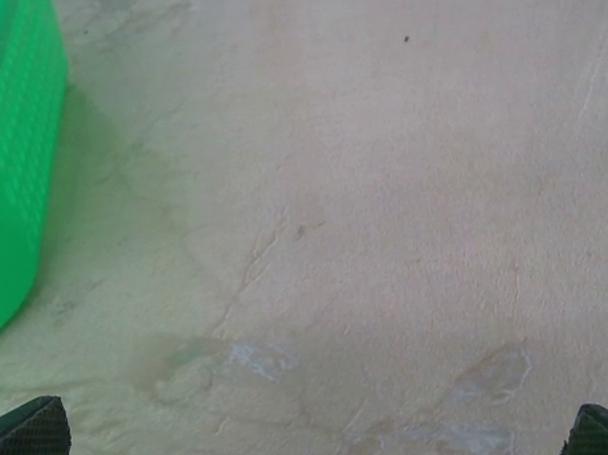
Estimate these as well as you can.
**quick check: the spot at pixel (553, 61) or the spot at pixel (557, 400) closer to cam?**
The spot at pixel (557, 400)

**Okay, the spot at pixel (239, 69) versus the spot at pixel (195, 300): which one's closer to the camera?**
The spot at pixel (195, 300)

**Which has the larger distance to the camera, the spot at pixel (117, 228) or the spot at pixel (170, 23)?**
The spot at pixel (170, 23)

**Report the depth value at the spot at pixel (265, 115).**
25.7 cm

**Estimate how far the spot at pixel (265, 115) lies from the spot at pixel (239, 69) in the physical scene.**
4.6 cm

